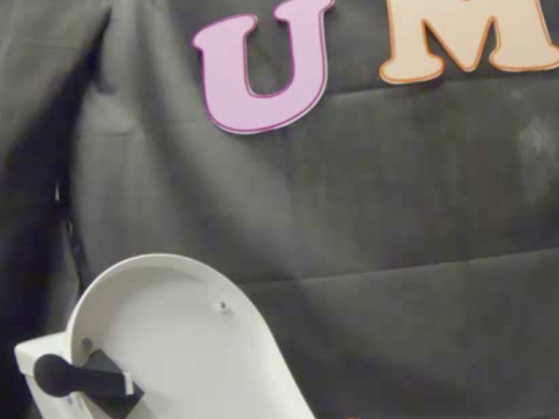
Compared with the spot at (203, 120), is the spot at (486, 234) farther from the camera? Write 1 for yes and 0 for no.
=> 0
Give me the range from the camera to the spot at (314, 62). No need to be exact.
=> 80 centimeters.
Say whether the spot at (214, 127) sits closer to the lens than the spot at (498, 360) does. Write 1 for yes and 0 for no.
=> 0
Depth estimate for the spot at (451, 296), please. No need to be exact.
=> 70 centimeters.
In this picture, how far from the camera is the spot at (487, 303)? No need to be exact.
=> 68 centimeters.
